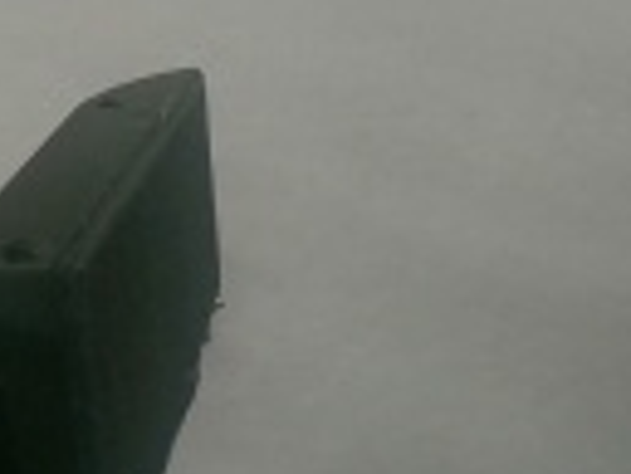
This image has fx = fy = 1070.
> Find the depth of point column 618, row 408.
0.123 metres
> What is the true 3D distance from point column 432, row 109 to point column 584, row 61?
0.022 metres
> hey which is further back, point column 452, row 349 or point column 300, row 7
Point column 300, row 7
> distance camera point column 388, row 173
0.142 metres
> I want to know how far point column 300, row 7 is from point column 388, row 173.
0.032 metres
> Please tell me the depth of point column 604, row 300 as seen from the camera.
0.129 metres
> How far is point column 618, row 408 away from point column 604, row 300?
0.013 metres
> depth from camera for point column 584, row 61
0.143 metres
